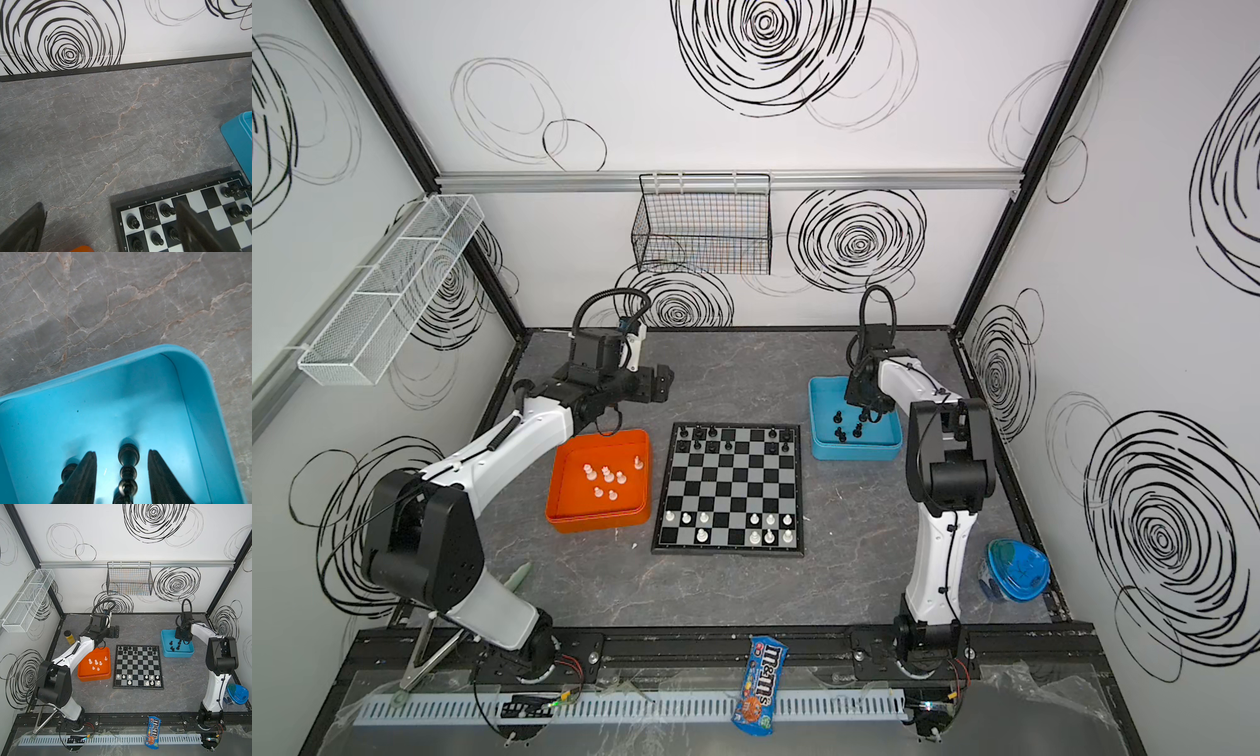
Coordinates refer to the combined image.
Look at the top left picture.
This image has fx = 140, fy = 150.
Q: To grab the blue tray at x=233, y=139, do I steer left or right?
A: Right.
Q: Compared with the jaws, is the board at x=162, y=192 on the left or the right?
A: Right.
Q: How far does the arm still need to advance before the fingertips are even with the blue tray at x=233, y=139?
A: 21.1 cm.
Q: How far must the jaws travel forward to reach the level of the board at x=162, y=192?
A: 12.7 cm.
